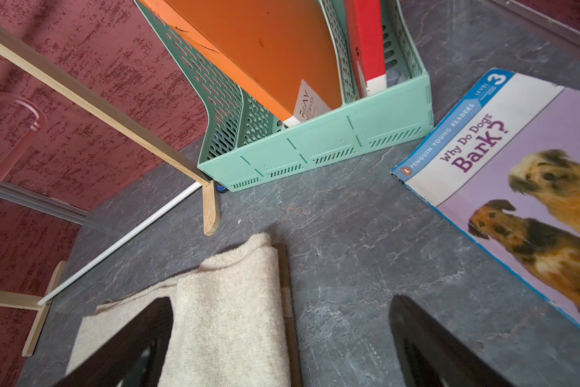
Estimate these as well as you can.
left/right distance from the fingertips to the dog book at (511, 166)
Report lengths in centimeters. 22 cm to the right or so.
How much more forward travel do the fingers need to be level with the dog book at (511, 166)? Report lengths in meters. Close to 0.14 m.
